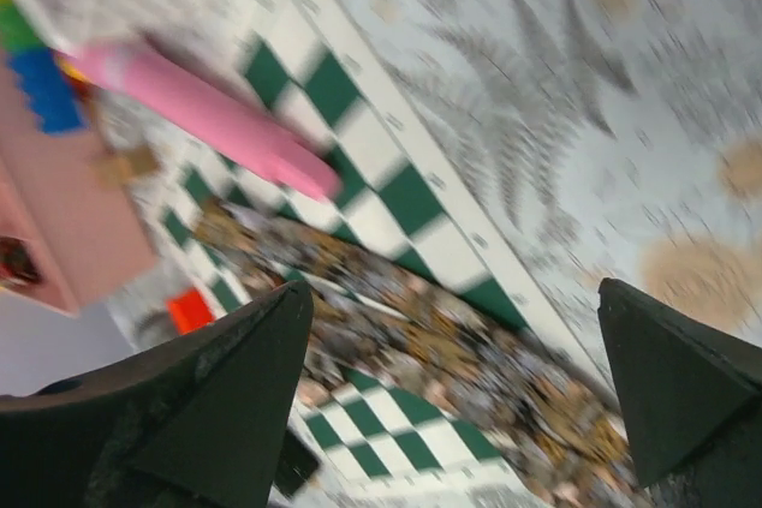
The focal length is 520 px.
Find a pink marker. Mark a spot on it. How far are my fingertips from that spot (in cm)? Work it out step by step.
Where the fingertips would meet: at (454, 289), depth ~ 14.9 cm
Pink marker: at (128, 69), depth ~ 32.5 cm
Ahead = object depth - fingertip depth = 32.5 - 14.9 = 17.6 cm
Right of the fingertips ~ -20.7 cm
Down from the fingertips ~ -11.7 cm
Total distance = sqrt(ahead**2 + right**2 + down**2) = sqrt(17.6**2 + (-20.7)**2 + (-11.7)**2) = 29.6 cm
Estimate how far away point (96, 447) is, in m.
0.062
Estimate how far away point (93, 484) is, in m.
0.061
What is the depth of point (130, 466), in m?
0.068
